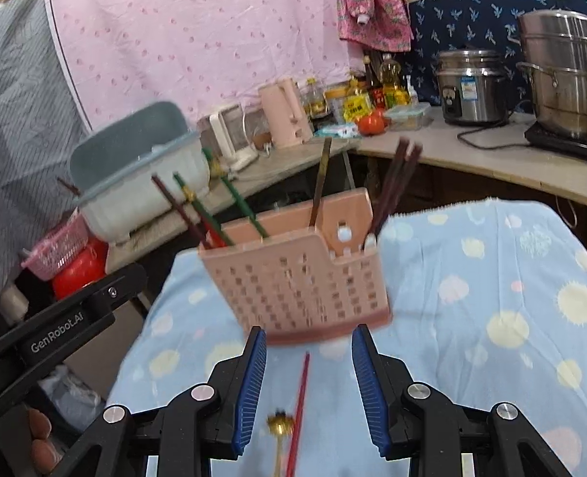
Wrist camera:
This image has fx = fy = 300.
- nearer to lens (point (234, 413) / point (378, 95)): point (234, 413)
- distance between point (362, 115) and point (378, 95): 0.164 m
- point (234, 413) / point (292, 168) distance: 0.775 m
- depth to point (391, 395): 0.074 m
- camera range to point (230, 45): 0.949 m
- farther item, point (292, 168) vs point (362, 115): point (362, 115)
- lens-to-point (302, 67) distance: 1.139 m
- range point (391, 395) to point (302, 67): 1.316 m
